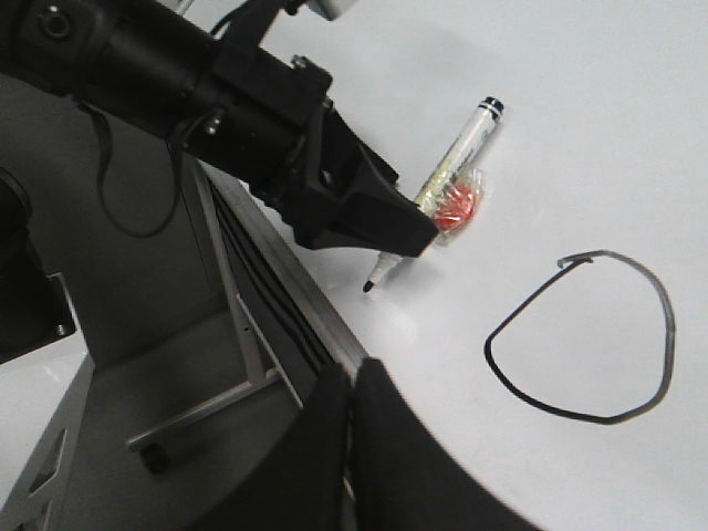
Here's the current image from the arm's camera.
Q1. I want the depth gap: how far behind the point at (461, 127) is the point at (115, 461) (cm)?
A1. approximately 86.2 cm

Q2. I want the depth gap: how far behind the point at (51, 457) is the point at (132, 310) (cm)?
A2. approximately 77.4 cm

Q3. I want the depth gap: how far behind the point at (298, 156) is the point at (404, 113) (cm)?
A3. approximately 13.3 cm

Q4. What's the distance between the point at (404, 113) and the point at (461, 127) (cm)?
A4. approximately 4.9 cm

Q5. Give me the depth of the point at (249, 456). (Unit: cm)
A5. approximately 116.6 cm

